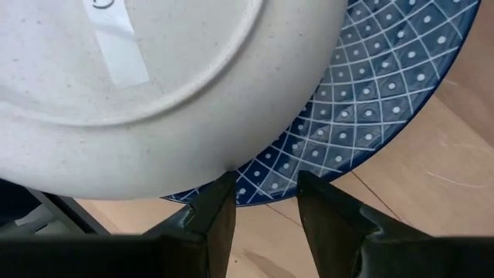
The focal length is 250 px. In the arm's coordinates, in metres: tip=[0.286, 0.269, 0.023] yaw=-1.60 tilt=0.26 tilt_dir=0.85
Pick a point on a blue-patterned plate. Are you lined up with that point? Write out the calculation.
Blue-patterned plate: pixel (402, 35)
Where the gripper would land: (271, 179)
Error right in the image ≈ 0.051 m
Error up in the image ≈ 0.061 m
Image right, in the arm's axes = (cos(yaw), sin(yaw)) = (cos(-1.60), sin(-1.60)) = (-0.029, -1.000)
Image up, in the arm's axes = (-sin(yaw), cos(yaw)) = (1.000, -0.029)
Move = error right × image right + error up × image up = 0.051 × (-0.029, -1.000) + 0.061 × (1.000, -0.029) = (0.060, -0.053) m
Goal = tip + move = (0.286, 0.269) + (0.060, -0.053) = (0.346, 0.216) m
Length of the move = √(0.060² + (-0.053)²) = 0.080 m
Lined up (within 0.02 m)? 0.080 ≥ 0.02, so no
